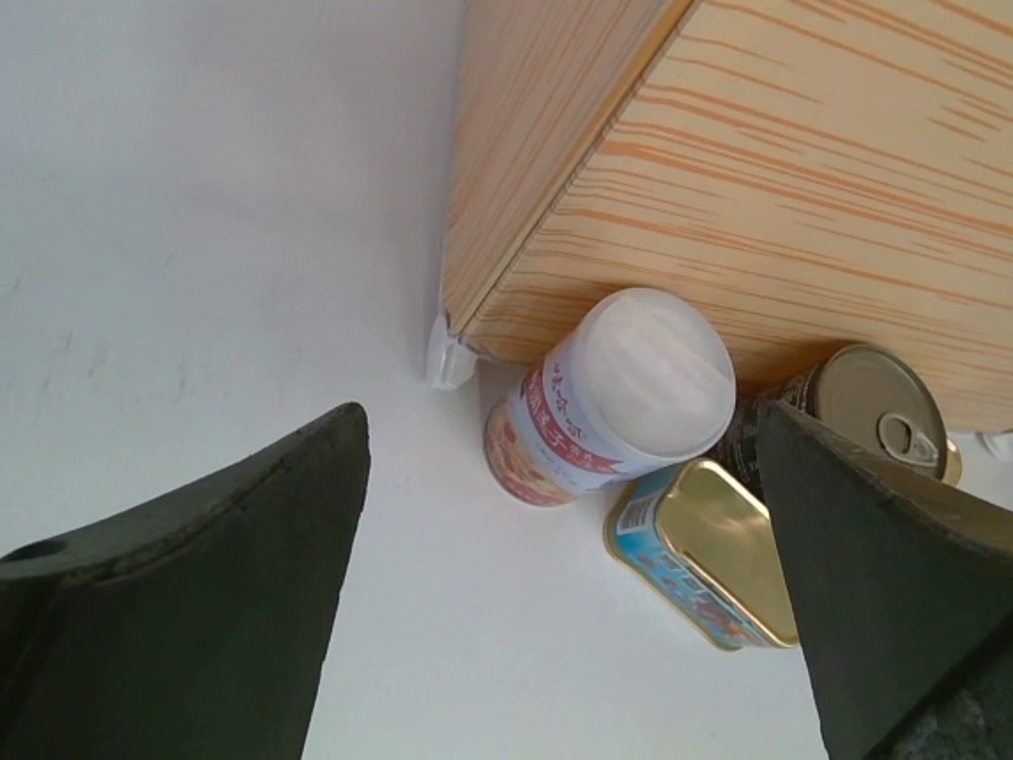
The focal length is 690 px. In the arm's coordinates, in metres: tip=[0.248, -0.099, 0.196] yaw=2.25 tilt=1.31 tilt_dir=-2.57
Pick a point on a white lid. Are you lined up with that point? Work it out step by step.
White lid: pixel (655, 370)
Going straight down, the gripper lands at: (405, 533)
Error right in the picture ≈ 0.063 m
Error up in the picture ≈ 0.045 m
Picture right, in the arm's axes = (cos(yaw), sin(yaw)) = (cos(2.25), sin(2.25)) = (-0.628, 0.778)
Picture up, in the arm's axes = (-sin(yaw), cos(yaw)) = (-0.778, -0.628)
Move = error right · picture right + error up · picture up = 0.063 · (-0.628, 0.778) + 0.045 · (-0.778, -0.628) = (-0.075, 0.021) m
Goal = tip + move = (0.248, -0.099) + (-0.075, 0.021) = (0.173, -0.078) m
Distance to move = √((-0.075)² + 0.021²) = 0.078 m
Lined up (within 0.02 m)? 0.078 ≥ 0.02, so no
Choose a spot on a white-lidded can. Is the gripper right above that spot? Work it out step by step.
White-lidded can: pixel (630, 398)
Going straight down, the gripper lands at: (405, 533)
Error right in the picture ≈ 0.054 m
Error up in the picture ≈ 0.033 m
Picture right, in the arm's axes = (cos(yaw), sin(yaw)) = (cos(2.25), sin(2.25)) = (-0.628, 0.778)
Picture up, in the arm's axes = (-sin(yaw), cos(yaw)) = (-0.778, -0.628)
Move = error right · picture right + error up · picture up = 0.054 · (-0.628, 0.778) + 0.033 · (-0.778, -0.628) = (-0.060, 0.021) m
Goal = tip + move = (0.248, -0.099) + (-0.060, 0.021) = (0.188, -0.078) m
Distance to move = √((-0.060)² + 0.021²) = 0.064 m
Lined up (within 0.02 m)? 0.064 ≥ 0.02, so no
